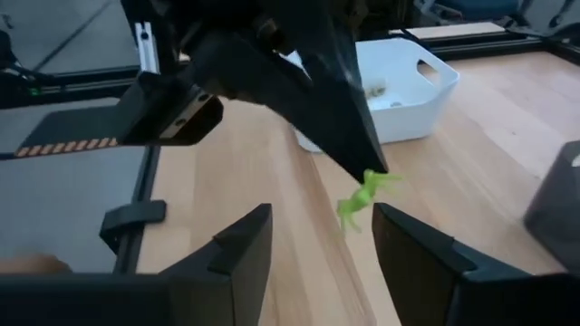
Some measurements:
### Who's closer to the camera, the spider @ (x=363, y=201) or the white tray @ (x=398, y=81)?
The spider

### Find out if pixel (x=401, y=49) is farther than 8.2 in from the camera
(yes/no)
Yes

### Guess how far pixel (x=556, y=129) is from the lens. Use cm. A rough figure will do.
39 cm

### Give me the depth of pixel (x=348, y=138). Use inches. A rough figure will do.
5 in

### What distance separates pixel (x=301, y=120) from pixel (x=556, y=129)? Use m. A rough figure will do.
0.44 m

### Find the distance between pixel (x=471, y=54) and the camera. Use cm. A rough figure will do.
56 cm

